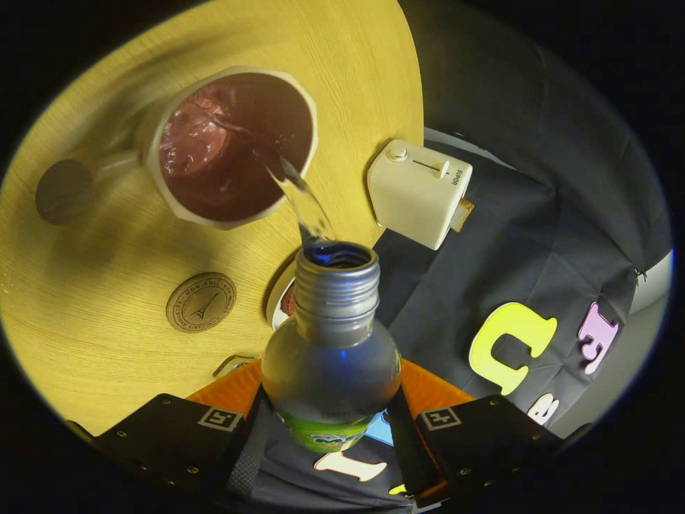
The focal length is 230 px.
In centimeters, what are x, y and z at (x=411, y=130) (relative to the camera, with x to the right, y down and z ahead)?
(16.2, -33.8, 45.2)

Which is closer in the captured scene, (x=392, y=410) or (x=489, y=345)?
(x=392, y=410)

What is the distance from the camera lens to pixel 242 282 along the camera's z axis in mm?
262

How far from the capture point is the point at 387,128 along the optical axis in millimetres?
361

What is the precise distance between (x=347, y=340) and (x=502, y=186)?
820mm

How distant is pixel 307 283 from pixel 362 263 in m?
0.026

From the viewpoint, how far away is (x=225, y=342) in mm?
279

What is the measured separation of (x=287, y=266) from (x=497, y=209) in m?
0.657

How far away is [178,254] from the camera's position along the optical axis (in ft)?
0.558

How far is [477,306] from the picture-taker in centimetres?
55.0

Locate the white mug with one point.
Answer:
(235,147)

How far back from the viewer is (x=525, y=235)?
564mm

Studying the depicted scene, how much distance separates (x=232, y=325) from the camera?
277mm

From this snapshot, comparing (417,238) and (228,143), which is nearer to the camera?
(228,143)

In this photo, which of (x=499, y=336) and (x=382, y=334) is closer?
(x=382, y=334)

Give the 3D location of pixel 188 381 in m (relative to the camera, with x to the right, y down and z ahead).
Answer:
(-0.221, 0.203, 0.234)

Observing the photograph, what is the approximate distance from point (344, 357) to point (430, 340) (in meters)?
0.567

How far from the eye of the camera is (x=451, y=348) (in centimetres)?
53.7

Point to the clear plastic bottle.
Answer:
[332, 357]
